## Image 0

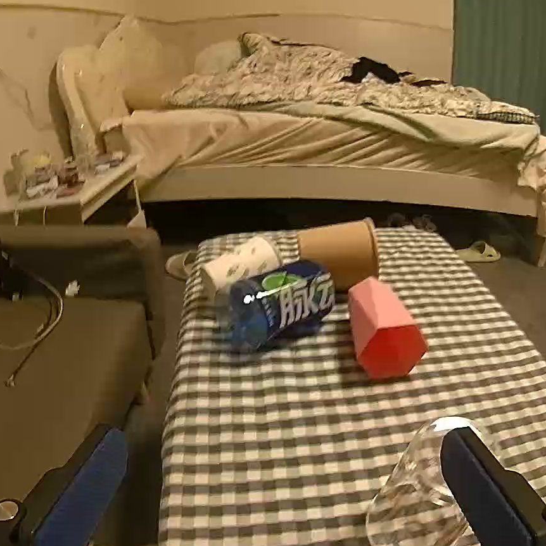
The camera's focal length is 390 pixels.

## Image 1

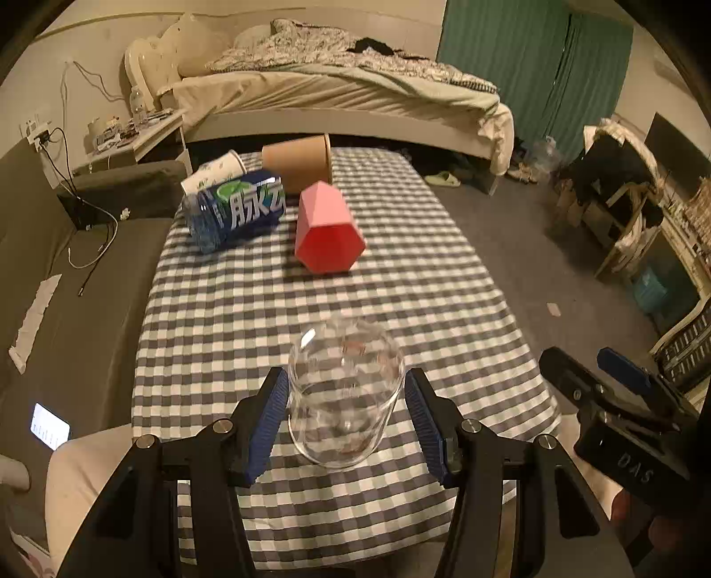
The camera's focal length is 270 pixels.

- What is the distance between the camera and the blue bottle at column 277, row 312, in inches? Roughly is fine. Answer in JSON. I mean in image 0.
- {"estimate_in": 14}
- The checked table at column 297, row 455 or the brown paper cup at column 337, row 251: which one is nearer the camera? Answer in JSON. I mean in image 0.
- {"estimate": "checked table"}
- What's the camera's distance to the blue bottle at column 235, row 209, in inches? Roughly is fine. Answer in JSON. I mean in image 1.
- {"estimate_in": 10}
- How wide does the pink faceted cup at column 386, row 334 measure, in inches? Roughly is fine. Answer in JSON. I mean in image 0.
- {"estimate_in": 2}
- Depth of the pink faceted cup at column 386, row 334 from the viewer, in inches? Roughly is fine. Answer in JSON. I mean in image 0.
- {"estimate_in": 13}
